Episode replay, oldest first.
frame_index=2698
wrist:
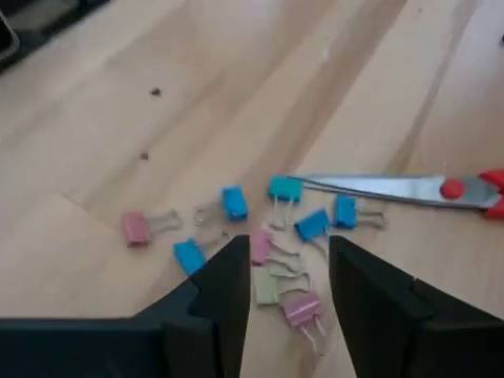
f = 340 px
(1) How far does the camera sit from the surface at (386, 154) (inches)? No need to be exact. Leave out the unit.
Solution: 7
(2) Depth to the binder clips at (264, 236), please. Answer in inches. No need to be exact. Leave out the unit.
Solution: 6
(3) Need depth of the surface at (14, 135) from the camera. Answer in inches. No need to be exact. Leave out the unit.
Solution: 7
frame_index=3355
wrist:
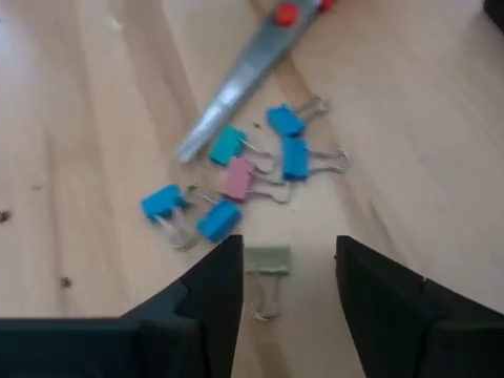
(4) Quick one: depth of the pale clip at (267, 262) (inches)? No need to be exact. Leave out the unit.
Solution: 5
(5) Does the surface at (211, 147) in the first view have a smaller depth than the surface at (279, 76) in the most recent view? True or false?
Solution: False
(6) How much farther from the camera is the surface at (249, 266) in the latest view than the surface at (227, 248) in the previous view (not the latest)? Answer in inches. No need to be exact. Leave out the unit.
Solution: 1
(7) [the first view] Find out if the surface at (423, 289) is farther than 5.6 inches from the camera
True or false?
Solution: False
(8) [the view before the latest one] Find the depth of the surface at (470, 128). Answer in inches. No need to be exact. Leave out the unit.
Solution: 7
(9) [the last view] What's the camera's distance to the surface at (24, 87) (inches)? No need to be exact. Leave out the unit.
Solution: 7
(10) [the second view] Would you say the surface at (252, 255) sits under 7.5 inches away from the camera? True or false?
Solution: True
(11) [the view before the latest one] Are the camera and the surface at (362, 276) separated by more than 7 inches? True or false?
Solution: False
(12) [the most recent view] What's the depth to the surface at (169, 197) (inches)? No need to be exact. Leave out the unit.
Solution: 5
